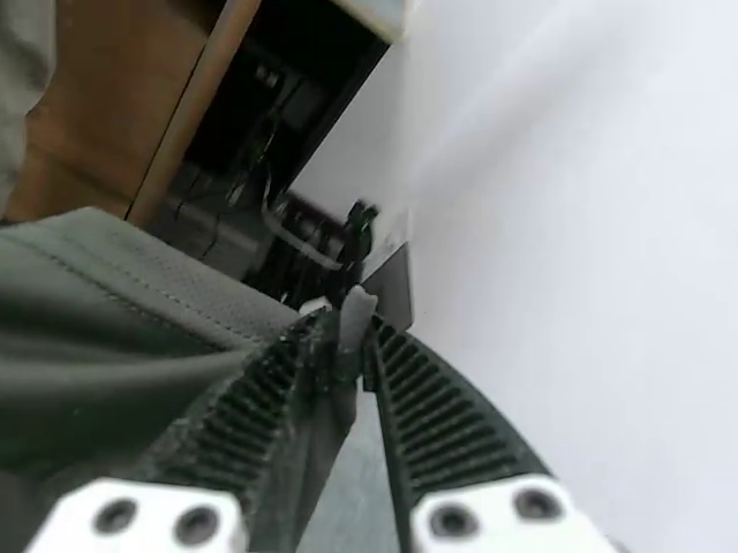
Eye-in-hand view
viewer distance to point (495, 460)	8.8 centimeters
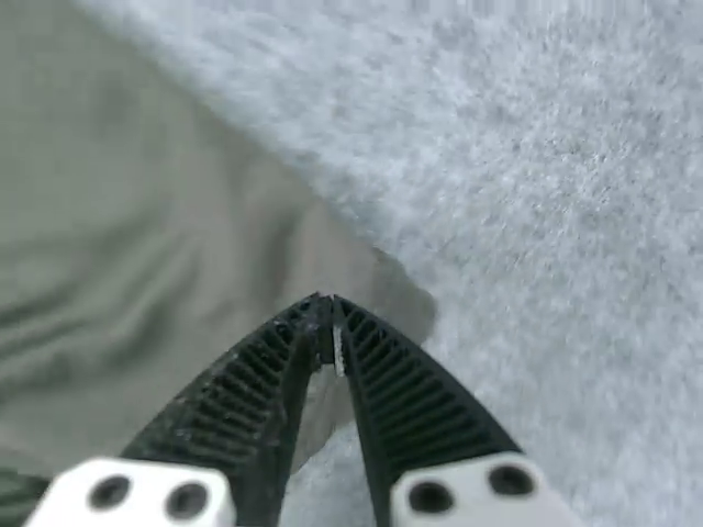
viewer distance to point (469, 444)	8.5 centimeters
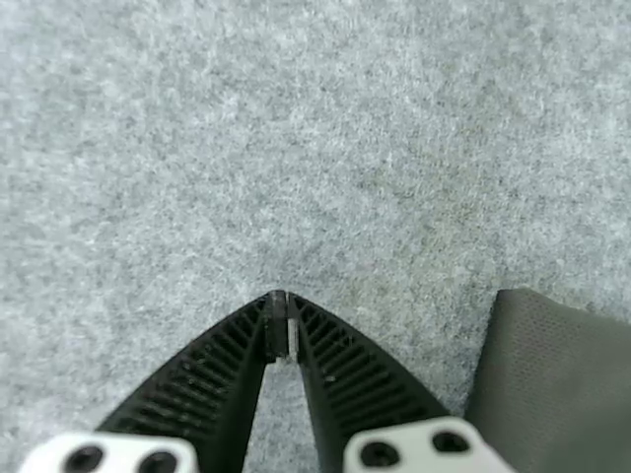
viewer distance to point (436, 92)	12.8 centimeters
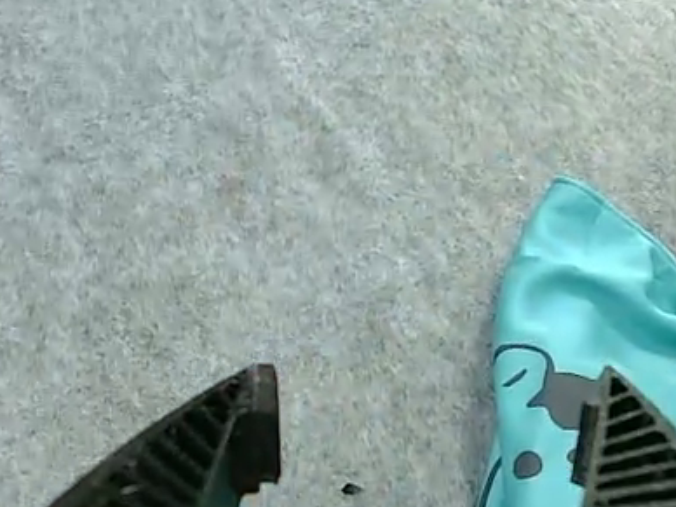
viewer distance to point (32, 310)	30.6 centimeters
